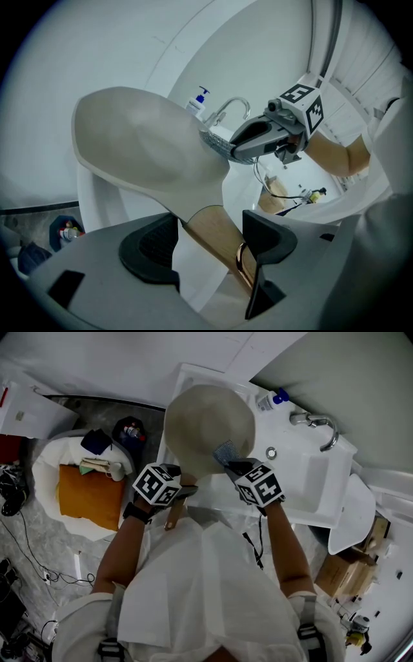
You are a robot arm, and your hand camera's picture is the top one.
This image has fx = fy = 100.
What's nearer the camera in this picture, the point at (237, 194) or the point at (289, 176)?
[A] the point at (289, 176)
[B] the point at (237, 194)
[B]

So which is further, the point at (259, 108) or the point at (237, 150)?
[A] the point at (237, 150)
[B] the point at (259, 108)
[B]

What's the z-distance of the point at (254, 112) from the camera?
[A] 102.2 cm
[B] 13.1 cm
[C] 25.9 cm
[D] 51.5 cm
[A]

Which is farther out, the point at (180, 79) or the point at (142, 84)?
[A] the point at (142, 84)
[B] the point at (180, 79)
[B]

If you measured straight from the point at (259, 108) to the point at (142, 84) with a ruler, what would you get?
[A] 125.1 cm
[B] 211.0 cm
[A]

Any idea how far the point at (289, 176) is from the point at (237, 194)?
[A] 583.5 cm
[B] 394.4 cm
[B]

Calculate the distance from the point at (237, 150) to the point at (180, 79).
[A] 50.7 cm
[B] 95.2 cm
[A]

